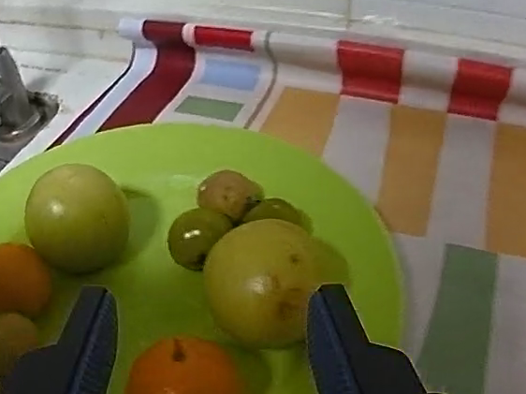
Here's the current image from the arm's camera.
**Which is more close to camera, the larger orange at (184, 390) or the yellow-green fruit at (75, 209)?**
That's the larger orange.

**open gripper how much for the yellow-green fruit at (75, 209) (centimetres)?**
Best guess: 5 centimetres.

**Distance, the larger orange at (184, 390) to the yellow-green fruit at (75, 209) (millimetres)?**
They're about 98 millimetres apart.

